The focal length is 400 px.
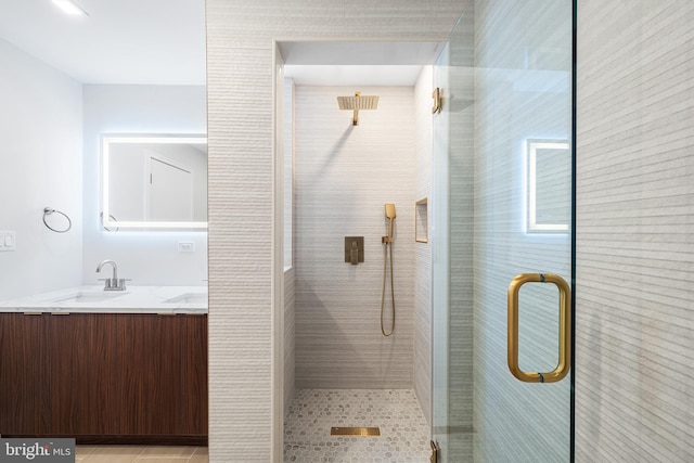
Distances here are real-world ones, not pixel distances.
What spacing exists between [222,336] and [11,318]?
1390mm

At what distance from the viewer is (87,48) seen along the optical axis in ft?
7.80

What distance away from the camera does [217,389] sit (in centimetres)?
171

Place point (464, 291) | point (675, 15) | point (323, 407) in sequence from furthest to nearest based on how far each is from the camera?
1. point (323, 407)
2. point (464, 291)
3. point (675, 15)

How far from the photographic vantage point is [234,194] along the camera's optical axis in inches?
67.1

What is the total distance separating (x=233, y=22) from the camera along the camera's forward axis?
1.68m

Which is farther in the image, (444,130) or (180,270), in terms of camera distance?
(180,270)

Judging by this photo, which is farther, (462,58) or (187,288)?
(187,288)

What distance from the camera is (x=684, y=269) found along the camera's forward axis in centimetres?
66

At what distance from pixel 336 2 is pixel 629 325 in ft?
5.20

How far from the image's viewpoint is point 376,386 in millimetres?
3057

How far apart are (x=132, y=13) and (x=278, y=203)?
1283 mm

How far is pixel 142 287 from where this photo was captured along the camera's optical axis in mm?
2824

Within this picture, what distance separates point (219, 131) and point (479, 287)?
1.23 meters

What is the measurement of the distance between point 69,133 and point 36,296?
1135mm

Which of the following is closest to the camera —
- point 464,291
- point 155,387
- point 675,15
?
point 675,15

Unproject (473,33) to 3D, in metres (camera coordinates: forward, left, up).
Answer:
(1.29, -0.41, 0.65)

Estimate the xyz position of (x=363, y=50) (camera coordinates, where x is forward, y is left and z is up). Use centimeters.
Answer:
(175, -7, 80)

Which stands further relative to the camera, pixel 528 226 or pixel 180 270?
pixel 180 270

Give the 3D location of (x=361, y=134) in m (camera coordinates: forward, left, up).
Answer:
(3.04, -0.11, 0.74)

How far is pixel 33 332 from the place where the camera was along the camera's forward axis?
218cm

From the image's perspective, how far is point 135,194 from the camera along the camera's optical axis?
289 cm

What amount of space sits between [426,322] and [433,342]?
80 centimetres
